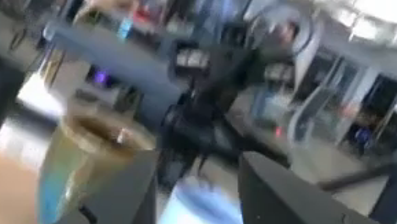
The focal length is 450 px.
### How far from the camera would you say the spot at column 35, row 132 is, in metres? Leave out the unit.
0.716

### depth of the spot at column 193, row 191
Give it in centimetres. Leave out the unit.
45.7

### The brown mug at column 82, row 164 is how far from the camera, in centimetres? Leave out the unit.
40.0

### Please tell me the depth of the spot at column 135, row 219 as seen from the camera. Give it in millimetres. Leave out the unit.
71

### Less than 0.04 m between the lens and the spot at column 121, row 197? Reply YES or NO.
NO

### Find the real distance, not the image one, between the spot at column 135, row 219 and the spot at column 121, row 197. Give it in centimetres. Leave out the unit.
0.8

